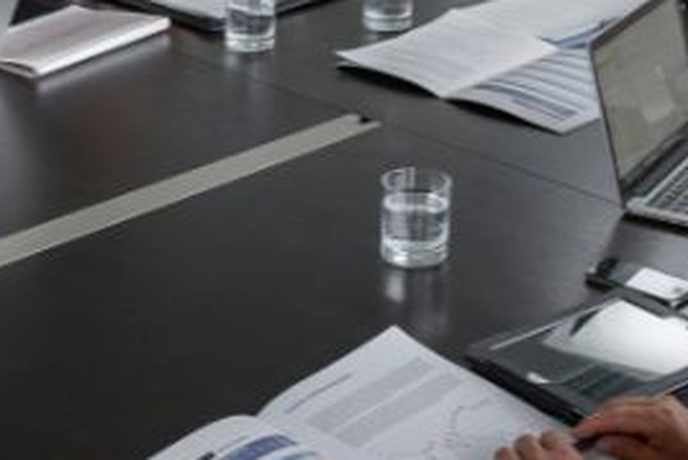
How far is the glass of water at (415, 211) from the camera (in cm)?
243.8
